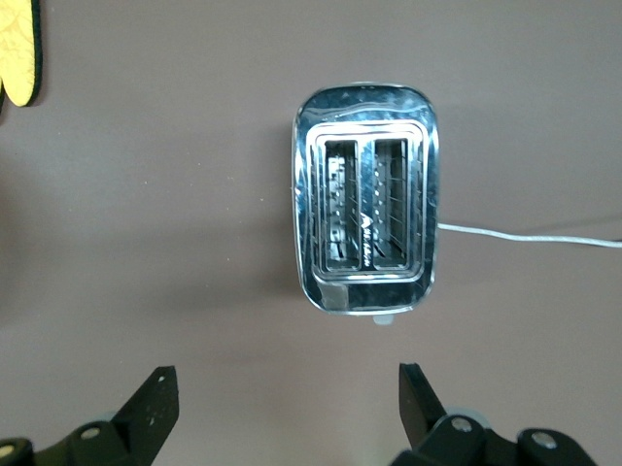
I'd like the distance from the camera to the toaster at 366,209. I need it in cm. Around 40.2 centimetres.
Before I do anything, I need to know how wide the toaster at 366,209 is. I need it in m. Around 0.155 metres.
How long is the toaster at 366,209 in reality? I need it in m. Around 0.248 metres.
